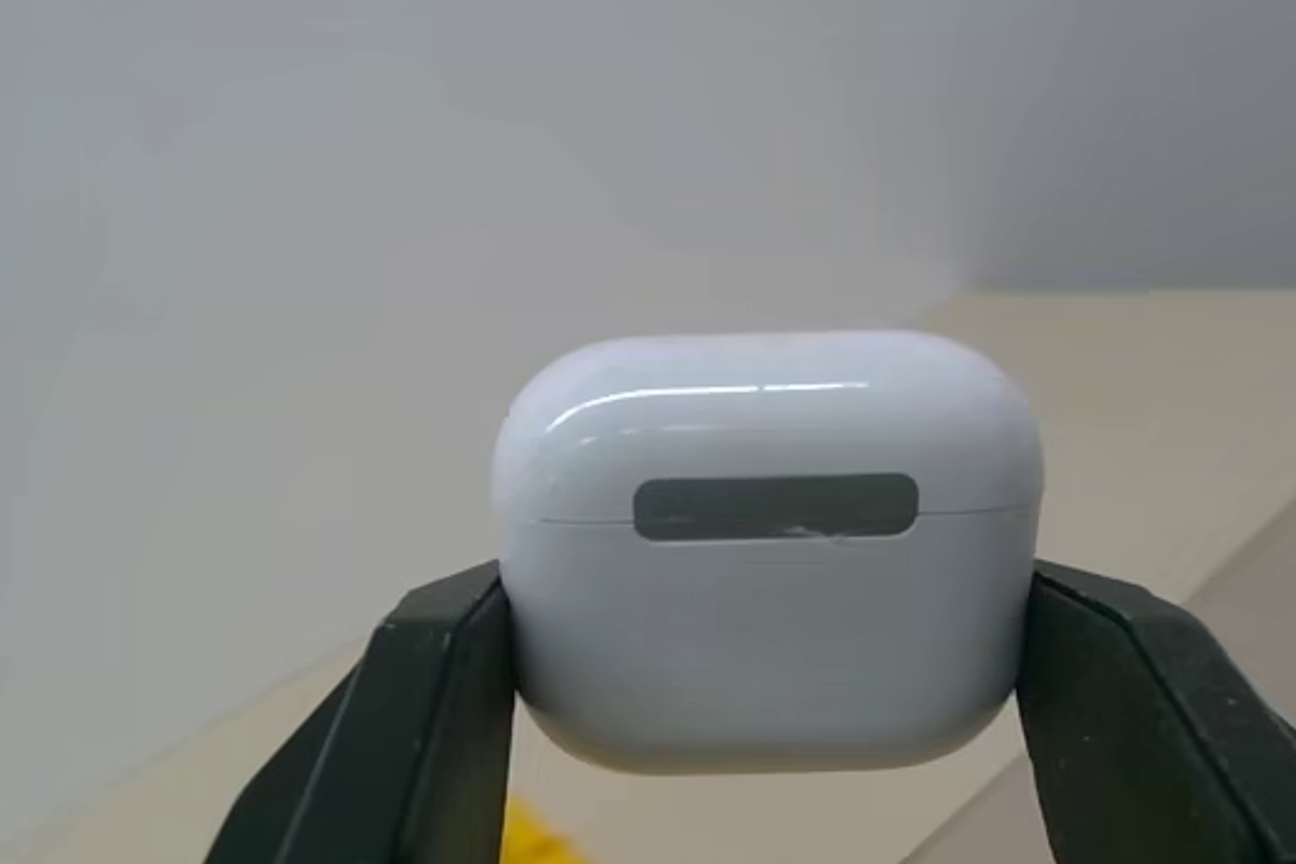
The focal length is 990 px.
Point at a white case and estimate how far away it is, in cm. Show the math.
Location: (762, 550)
Endpoints: (499, 560), (1033, 545)
Size in pixels = sqrt((1033 - 499)**2 + (560 - 545)**2) = 534 px
Real size ~ 4.8 cm
Depth = focal length * real size / size in pixels = 990 * 4.8 / 534 = 8.9 cm
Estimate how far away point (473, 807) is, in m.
0.077
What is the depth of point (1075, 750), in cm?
8.3
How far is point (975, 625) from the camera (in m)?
0.088
